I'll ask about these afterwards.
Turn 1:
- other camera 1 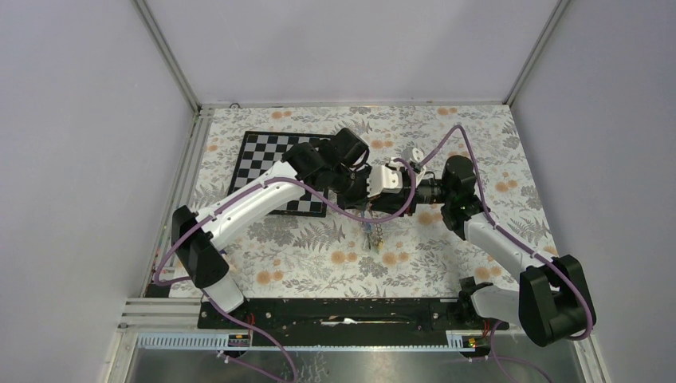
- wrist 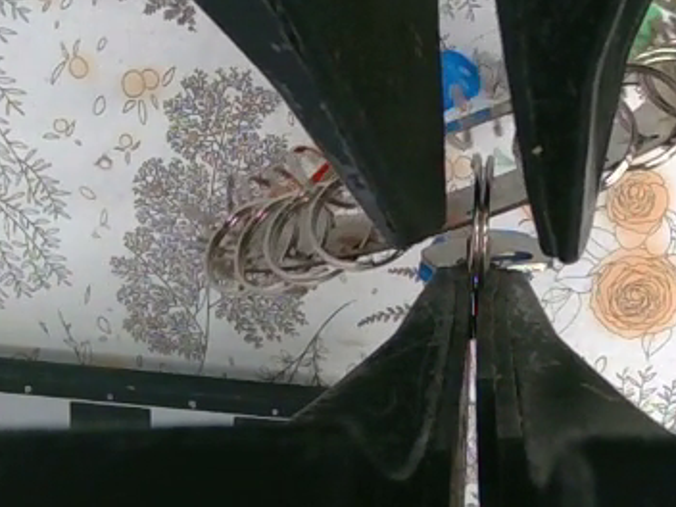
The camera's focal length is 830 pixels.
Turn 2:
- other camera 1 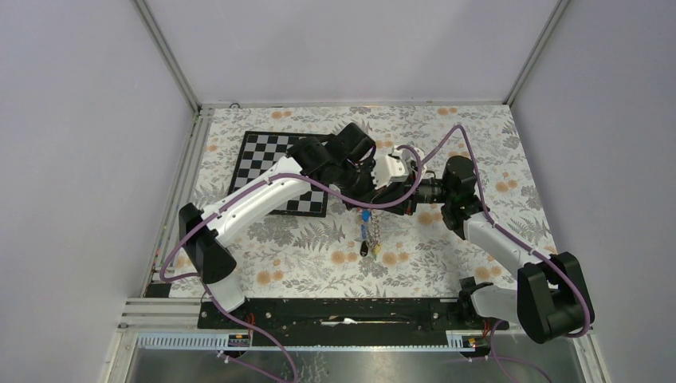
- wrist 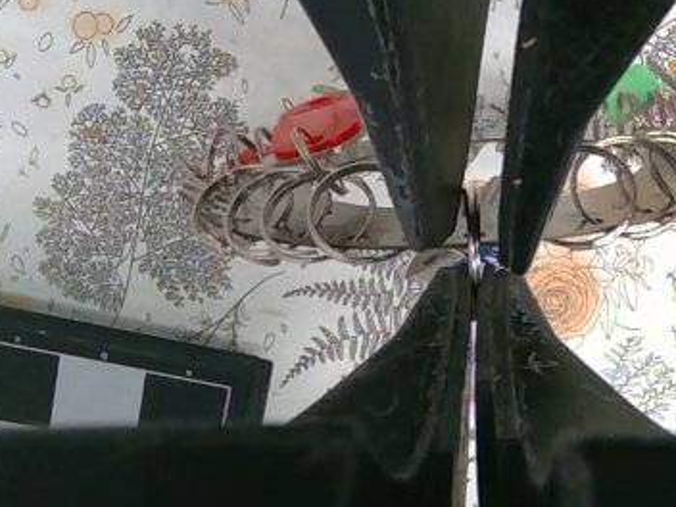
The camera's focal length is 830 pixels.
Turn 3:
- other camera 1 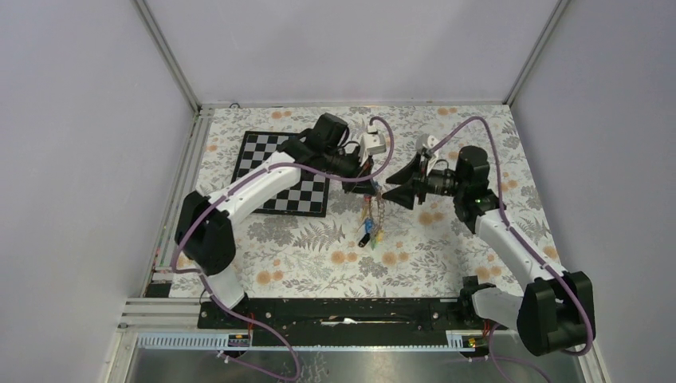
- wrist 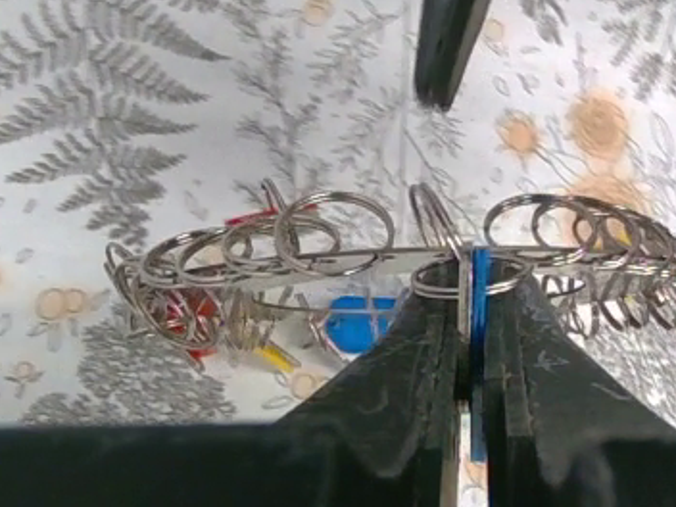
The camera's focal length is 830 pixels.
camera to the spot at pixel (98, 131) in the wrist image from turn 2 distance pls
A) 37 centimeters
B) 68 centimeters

A) 37 centimeters

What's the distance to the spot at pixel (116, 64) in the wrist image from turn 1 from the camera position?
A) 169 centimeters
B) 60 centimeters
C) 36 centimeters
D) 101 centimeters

C) 36 centimeters

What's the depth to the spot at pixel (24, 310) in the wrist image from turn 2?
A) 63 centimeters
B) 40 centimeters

B) 40 centimeters

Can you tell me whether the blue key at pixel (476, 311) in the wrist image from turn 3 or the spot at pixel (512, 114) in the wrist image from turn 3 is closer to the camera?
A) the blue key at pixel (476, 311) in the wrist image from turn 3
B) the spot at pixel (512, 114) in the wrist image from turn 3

A) the blue key at pixel (476, 311) in the wrist image from turn 3

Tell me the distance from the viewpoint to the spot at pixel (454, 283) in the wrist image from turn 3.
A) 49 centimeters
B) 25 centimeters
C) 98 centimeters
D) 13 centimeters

D) 13 centimeters

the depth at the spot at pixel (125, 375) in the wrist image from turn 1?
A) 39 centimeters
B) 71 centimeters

A) 39 centimeters

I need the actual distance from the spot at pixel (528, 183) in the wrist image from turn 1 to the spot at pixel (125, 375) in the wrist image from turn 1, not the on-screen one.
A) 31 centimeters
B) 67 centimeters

A) 31 centimeters

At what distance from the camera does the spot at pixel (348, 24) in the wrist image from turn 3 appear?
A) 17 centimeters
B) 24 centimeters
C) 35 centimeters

C) 35 centimeters

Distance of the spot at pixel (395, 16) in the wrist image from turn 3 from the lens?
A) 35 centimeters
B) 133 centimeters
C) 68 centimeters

A) 35 centimeters

